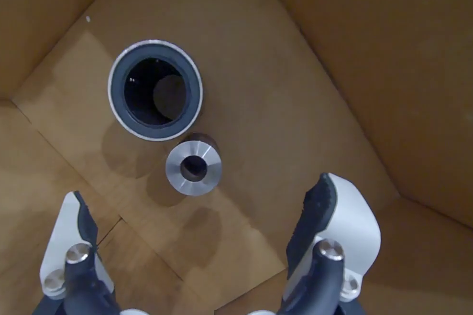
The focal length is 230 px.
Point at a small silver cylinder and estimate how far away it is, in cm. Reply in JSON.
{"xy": [192, 166], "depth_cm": 15.7}
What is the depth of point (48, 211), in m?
0.155
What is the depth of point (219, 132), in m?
0.190
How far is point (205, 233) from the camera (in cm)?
21.8
